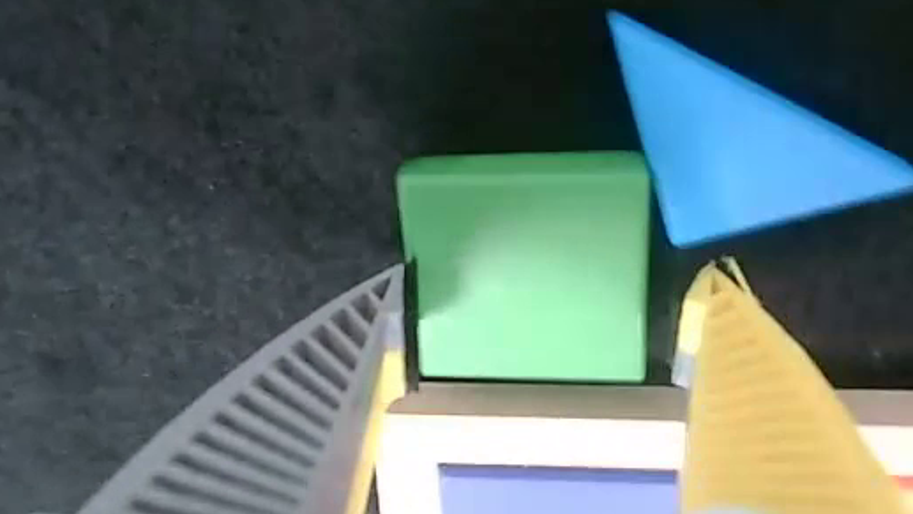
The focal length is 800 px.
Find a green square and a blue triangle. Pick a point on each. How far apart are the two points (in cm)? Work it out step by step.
Green square: at (527, 267), depth ≈ 11.5 cm
Blue triangle: at (740, 145), depth ≈ 10.8 cm
Offset across the image ≈ 3.3 cm
Depth offset = 11.5 − 10.8 = 0.7 cm
Distance = √(offset across the image² + depth offset²) = √(3.3² + 0.7²) = 3.4 cm
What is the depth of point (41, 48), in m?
0.122
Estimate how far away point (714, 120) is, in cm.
10.7
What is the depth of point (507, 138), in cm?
12.0
